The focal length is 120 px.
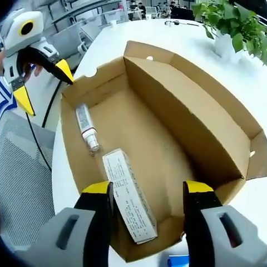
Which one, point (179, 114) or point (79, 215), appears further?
point (179, 114)

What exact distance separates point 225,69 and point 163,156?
0.39 meters

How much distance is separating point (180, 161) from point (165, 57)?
26.6 cm

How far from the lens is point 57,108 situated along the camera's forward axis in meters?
1.59

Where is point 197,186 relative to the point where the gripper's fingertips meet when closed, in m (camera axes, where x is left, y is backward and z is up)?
(-0.026, 0.045, 0.008)

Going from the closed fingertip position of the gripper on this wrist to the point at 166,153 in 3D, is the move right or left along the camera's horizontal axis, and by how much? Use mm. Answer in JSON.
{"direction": "right", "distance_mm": 30}

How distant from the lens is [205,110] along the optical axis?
0.451 feet

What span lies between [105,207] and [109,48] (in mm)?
630

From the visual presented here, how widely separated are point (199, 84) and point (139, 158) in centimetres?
22.2

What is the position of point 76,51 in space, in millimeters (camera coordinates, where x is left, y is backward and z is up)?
(954, -1349, 1255)

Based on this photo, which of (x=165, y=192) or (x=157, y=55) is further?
(x=157, y=55)

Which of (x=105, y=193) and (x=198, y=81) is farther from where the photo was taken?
(x=198, y=81)

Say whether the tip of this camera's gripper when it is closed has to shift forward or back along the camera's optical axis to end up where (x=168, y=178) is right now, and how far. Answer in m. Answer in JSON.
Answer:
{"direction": "forward", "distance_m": 0.047}

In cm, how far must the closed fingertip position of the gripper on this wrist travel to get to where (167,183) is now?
5.8

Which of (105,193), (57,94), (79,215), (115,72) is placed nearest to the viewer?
(79,215)

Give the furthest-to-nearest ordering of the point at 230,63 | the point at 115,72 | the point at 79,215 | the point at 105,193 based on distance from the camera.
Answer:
the point at 230,63 → the point at 115,72 → the point at 105,193 → the point at 79,215

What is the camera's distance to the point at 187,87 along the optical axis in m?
0.18

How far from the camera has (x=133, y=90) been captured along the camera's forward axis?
272 millimetres

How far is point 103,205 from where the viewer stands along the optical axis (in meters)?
0.07

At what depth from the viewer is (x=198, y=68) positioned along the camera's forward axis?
219 millimetres

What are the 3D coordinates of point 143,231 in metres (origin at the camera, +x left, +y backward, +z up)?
(-0.007, -0.088, -0.100)

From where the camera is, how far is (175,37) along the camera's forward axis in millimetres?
439

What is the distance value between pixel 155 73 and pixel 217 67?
0.31 m

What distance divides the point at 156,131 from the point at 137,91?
104 millimetres

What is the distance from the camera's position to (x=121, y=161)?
0.14 meters

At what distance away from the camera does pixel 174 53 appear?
0.26 meters

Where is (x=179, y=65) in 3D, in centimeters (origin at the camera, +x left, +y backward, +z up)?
(-12.0, -25.8, 18.4)
